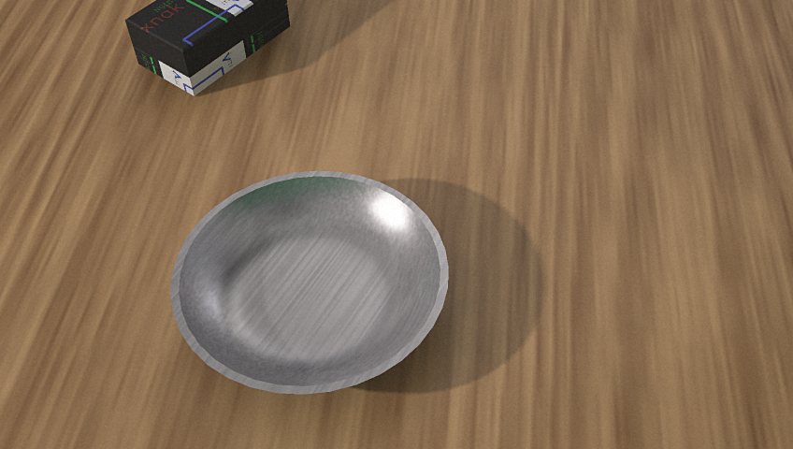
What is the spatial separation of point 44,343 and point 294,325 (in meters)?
0.092

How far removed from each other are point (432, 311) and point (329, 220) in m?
0.066

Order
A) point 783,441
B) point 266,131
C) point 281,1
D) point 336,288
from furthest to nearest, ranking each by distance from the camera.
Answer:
1. point 281,1
2. point 266,131
3. point 336,288
4. point 783,441

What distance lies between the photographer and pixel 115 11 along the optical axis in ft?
1.458

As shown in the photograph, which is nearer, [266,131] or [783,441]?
[783,441]

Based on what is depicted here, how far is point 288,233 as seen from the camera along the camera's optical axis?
13.41 inches

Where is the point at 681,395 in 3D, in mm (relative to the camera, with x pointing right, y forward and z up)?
(98, 297, -59)

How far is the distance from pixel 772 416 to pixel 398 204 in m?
0.152

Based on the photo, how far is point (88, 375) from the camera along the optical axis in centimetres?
30.6

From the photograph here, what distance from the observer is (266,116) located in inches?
15.41

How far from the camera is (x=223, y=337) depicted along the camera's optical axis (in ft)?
1.003

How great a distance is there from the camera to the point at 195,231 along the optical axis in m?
0.324

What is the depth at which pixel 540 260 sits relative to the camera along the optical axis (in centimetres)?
33.6

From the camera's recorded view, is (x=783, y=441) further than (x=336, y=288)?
No

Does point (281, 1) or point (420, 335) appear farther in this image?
point (281, 1)

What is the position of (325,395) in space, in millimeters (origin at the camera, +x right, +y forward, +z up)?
(-25, 299, -59)

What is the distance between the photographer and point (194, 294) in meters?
0.312

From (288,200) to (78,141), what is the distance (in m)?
0.110

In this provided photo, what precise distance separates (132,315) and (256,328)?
0.161ft

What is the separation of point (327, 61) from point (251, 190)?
105 mm

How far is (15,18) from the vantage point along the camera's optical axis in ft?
1.451

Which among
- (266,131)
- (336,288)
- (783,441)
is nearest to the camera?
(783,441)

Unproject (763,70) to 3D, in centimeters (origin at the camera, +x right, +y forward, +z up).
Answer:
(17.4, 40.7, 7.3)
